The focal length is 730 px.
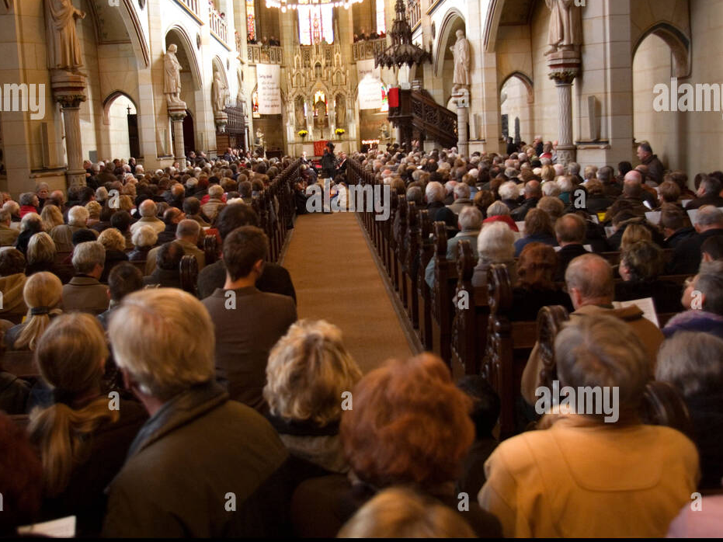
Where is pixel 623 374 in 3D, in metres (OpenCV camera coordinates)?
(0.69, 0.27, 1.95)

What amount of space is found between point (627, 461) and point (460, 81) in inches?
658

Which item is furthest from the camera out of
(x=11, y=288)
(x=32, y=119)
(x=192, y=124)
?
(x=192, y=124)

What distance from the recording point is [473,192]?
999 cm

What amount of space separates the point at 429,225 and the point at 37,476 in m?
5.48

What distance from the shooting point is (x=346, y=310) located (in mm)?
8318

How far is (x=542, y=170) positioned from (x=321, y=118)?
2938cm

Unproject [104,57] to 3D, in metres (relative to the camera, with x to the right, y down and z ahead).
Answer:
(-6.25, -5.20, 17.36)

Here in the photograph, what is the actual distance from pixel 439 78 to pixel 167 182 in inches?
556

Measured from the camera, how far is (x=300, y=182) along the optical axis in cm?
2027

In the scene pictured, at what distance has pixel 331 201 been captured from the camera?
1861cm

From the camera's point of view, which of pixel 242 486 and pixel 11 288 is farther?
pixel 11 288

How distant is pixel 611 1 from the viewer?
10.3 metres

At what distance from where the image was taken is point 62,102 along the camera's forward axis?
1106 cm

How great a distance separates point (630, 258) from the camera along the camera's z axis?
4.11 metres

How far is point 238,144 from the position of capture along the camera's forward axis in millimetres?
30557

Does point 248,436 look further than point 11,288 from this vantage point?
No

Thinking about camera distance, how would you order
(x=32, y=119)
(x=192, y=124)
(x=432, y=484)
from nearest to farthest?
1. (x=432, y=484)
2. (x=32, y=119)
3. (x=192, y=124)

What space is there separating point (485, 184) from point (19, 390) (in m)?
7.98

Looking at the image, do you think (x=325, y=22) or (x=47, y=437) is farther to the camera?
(x=325, y=22)

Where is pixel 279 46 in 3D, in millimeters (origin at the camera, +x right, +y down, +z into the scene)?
(-4372, -12007, 38420)

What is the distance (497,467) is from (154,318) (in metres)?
1.06

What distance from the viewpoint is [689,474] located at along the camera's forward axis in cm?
198
